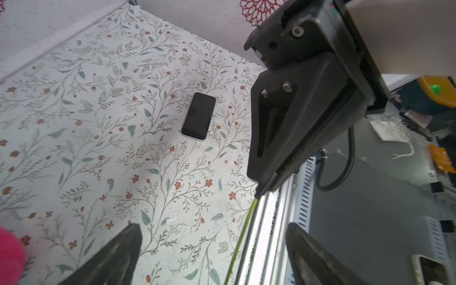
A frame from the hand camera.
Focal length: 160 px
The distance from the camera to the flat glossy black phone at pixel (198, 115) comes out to 44 cm.
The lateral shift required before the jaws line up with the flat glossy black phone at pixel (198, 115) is 5 cm to the left.
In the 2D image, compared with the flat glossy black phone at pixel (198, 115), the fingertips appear lower.
